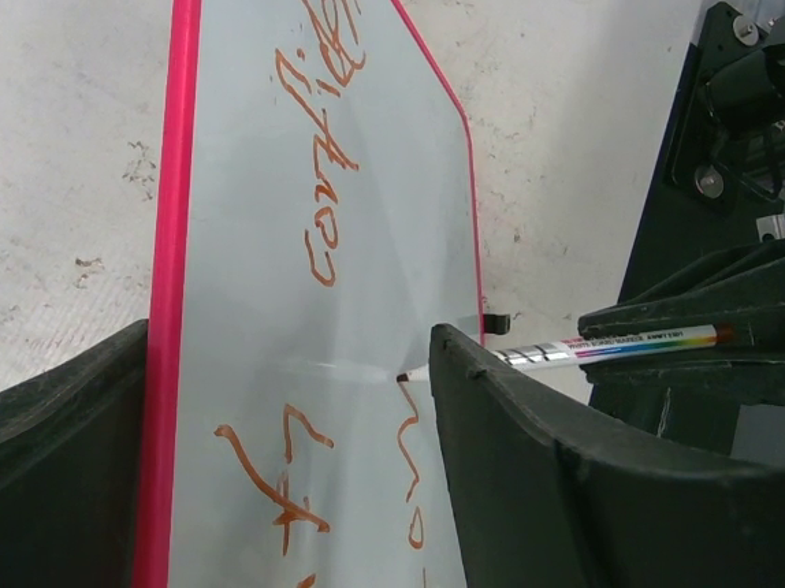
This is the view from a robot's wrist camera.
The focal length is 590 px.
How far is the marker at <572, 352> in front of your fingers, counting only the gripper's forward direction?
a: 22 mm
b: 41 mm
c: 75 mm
b

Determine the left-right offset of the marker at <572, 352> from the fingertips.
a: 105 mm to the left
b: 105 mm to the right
b

